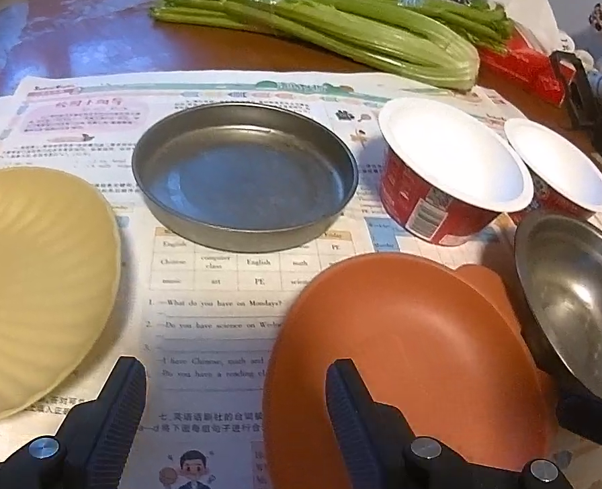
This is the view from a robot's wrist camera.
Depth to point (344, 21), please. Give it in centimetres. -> About 41.2 cm
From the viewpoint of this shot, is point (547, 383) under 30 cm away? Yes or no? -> Yes
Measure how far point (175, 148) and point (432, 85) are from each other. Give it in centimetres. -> About 30.6 cm
